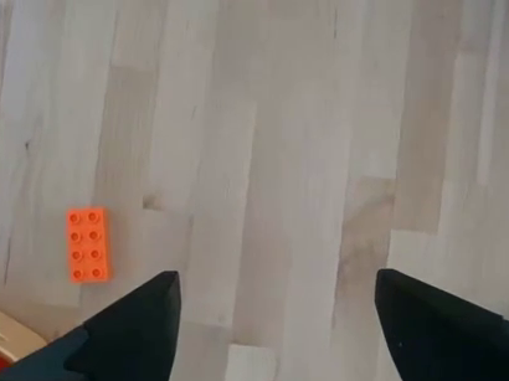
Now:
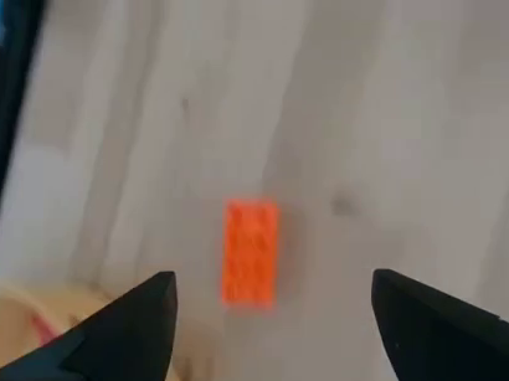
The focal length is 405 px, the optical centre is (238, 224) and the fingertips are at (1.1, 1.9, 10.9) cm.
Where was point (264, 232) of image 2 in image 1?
[96, 229]
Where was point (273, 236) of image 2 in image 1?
[104, 230]
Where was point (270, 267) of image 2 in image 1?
[104, 252]
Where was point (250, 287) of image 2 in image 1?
[91, 269]
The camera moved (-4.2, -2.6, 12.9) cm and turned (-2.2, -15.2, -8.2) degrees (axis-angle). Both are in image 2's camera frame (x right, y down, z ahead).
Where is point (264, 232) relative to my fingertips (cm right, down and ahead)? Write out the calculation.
Match in image 1: (96, 229)
Lens distortion: small
Without the rotation = (96, 229) rotated by (2.2, 15.2, 8.2) degrees = (210, 202)
Shift in x = 210 - 264 = -54 px
Pixels from centre = 210 - 238 = -28 px
Depth = (focal length · move right - pixels from centre · move ahead) / shift = (405 · (-4.2) - (-28) · 12.9) / (-54) = (-1701 - (-361.2)) / (-54) = -1339.8 / (-54) = 24.8 cm
Right of the camera = (x - centre x) · depth / focal length = (264 - 238) · 24.8 / 405 = 1.6 cm
Down from the camera = (y - centre y) · depth / focal length = (232 - 224) · 24.8 / 405 = 0.5 cm
Offset = (right, down, depth) - fingertips = (1.6, 0.5, 24.8) - (1.1, 1.9, 10.9) = (0.5, -1.4, 13.9) cm
Would closing now pinch that exact spot? no
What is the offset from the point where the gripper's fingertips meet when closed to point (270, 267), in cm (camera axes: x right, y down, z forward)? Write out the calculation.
Match in image 1: (104, 252)
Lens distortion: small
Without the rotation = (104, 252) rotated by (2.2, 15.2, 8.2) degrees = (214, 224)
Shift in x = 214 - 270 = -56 px
Pixels from centre = 214 - 238 = -24 px
Depth = (focal length · move right - pixels from centre · move ahead) / shift = (405 · (-4.2) - (-24) · 12.9) / (-56) = (-1701 - (-309.6)) / (-56) = -1391.4 / (-56) = 24.8 cm
Right of the camera = (x - centre x) · depth / focal length = (270 - 238) · 24.8 / 405 = 2.0 cm
Down from the camera = (y - centre y) · depth / focal length = (267 - 224) · 24.8 / 405 = 2.6 cm
Offset = (right, down, depth) - fingertips = (2.0, 2.6, 24.8) - (1.1, 1.9, 10.9) = (0.9, 0.7, 13.9) cm
Would closing now pinch that exact spot? no
